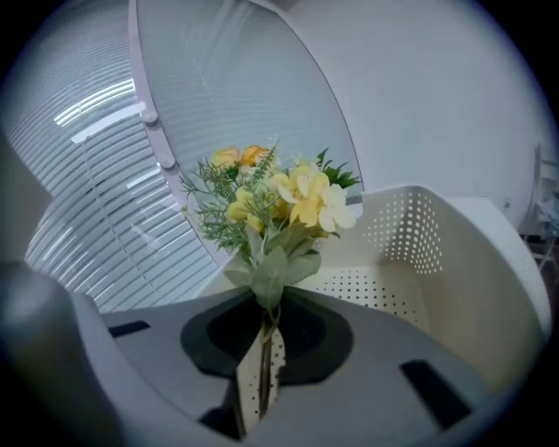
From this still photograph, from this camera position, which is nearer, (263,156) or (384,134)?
(263,156)

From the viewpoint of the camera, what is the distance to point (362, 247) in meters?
0.200

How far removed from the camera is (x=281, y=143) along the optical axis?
40.8cm

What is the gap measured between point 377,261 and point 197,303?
0.263 metres

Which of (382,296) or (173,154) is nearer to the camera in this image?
(382,296)

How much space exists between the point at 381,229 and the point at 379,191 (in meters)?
0.059

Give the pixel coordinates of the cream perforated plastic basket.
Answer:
(437, 263)

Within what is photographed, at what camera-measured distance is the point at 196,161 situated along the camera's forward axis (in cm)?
25.9

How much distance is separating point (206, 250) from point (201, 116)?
330mm

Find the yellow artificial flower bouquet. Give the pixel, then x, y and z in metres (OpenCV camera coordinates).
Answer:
[279,205], at (0.004, -0.013, 0.101)

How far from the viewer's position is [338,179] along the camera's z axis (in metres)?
0.377

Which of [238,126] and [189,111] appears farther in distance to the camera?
[238,126]

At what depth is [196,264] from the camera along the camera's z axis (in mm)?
274

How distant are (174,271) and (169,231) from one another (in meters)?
0.089

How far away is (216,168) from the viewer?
12.4 centimetres

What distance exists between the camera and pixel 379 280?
173 mm

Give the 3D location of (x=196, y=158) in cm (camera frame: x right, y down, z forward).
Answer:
(-18.0, -14.8, 25.8)

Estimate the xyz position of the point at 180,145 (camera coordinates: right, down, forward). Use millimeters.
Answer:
(-211, -173, 231)

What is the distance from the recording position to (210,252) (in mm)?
269
